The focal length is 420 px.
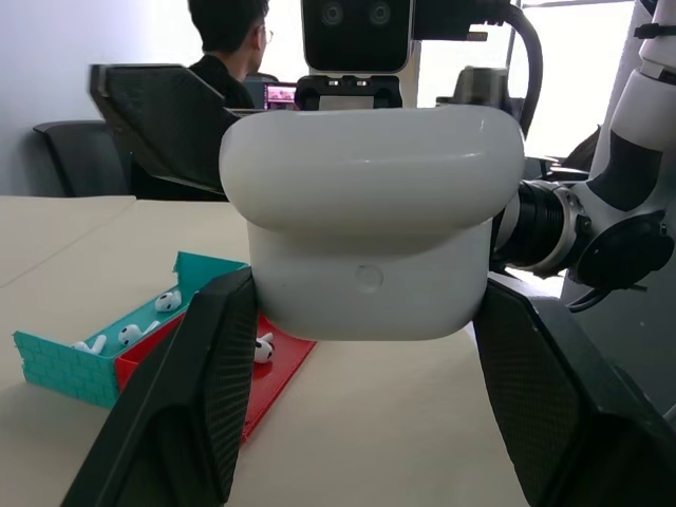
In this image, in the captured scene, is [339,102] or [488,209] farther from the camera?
[339,102]

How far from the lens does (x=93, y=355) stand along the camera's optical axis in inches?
9.39

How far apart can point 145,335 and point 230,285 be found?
22.8 cm

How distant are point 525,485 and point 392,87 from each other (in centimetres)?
12.9

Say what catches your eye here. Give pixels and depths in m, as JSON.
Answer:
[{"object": "red tray", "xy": [277, 370], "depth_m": 0.285}]

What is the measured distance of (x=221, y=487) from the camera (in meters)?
0.068

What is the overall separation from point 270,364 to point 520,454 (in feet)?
0.776

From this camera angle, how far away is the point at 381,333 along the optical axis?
8.9 centimetres

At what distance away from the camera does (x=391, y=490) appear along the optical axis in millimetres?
198

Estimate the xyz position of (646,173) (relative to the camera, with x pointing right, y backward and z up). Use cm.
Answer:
(20.5, -27.2, 5.4)

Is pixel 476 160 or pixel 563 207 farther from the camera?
pixel 563 207

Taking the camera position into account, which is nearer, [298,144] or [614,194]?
[298,144]

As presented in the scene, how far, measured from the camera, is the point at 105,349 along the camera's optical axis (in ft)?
0.979

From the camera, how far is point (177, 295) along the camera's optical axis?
1.253 feet

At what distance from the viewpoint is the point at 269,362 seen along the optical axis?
292 mm

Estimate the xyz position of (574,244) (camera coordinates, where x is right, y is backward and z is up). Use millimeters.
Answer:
(149, -260, 7)

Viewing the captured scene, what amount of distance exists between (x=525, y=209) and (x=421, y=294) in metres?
0.196

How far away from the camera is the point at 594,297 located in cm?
27.6
